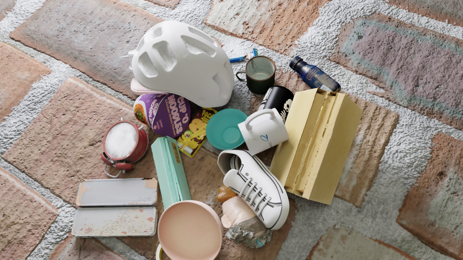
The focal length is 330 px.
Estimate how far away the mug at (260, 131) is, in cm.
77.9
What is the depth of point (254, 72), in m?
0.906
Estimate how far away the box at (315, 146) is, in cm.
79.1
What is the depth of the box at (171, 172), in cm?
84.7
